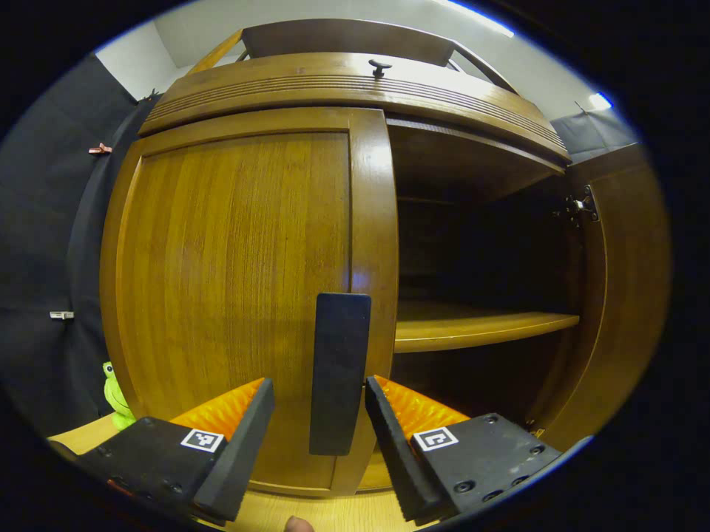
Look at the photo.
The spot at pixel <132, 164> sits 6 inches from the camera.
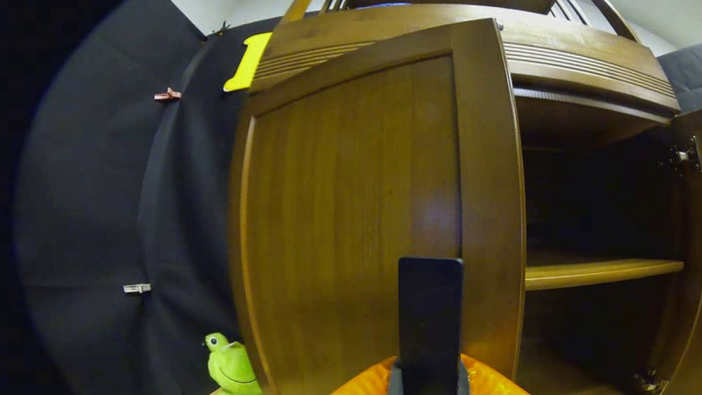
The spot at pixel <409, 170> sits 7 inches from the camera.
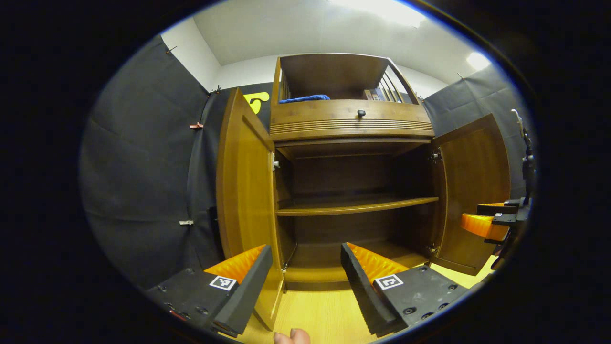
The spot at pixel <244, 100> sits 8 inches from the camera.
